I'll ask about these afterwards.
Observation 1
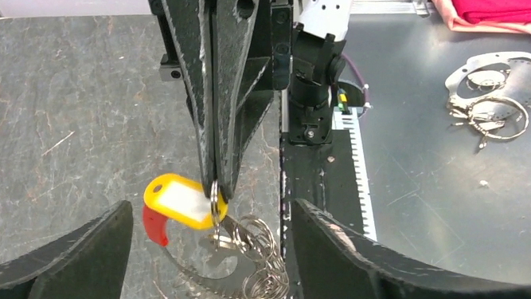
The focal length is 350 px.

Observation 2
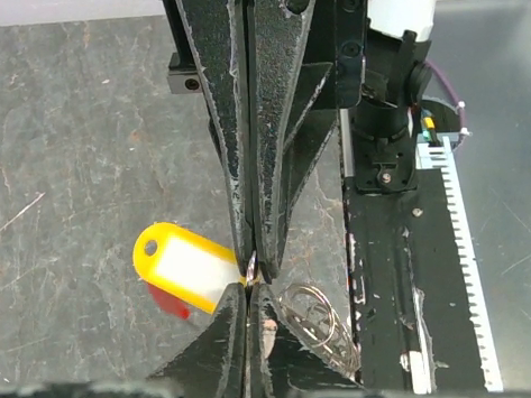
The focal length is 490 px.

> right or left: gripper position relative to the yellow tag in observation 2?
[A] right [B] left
A
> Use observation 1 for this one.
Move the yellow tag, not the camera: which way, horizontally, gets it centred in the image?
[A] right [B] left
A
